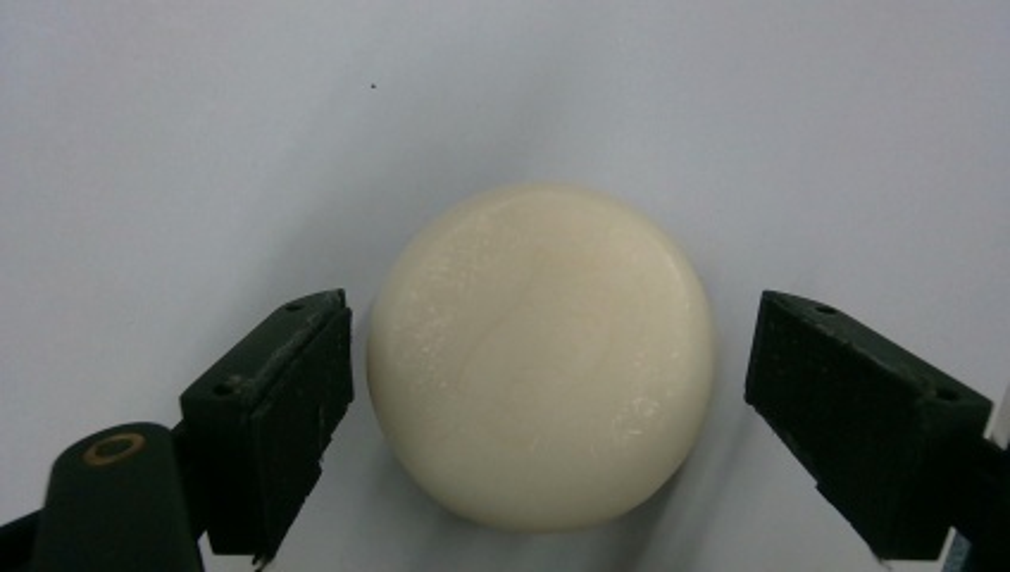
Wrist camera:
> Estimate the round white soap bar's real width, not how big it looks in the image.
Around 6.1cm, I'd say.
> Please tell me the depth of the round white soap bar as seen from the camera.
The camera is 9.0cm from the round white soap bar.
